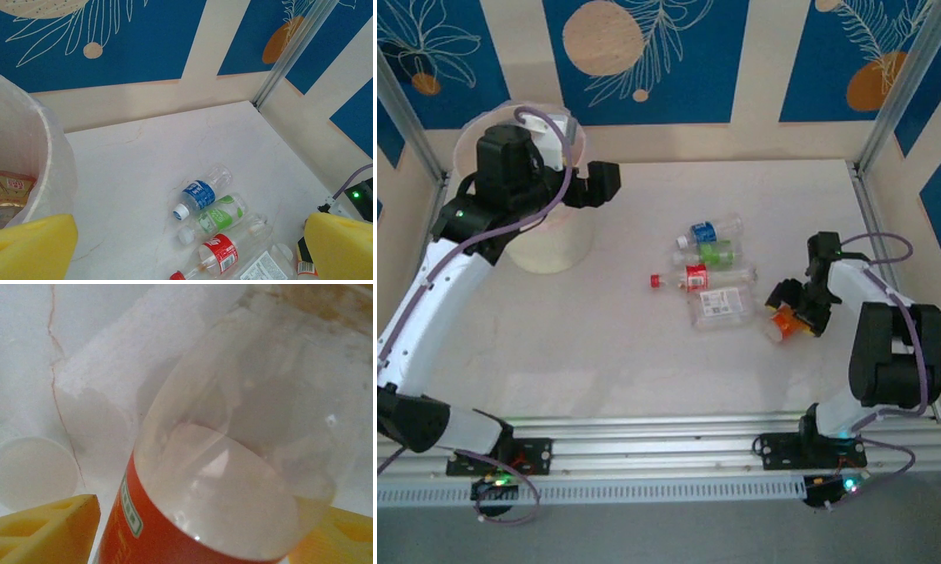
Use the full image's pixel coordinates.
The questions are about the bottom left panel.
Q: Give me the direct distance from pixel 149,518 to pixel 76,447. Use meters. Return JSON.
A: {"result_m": 0.081}
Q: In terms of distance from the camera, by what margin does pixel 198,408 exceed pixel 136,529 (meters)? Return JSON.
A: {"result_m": 0.034}
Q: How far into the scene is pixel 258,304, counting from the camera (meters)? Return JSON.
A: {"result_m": 0.079}
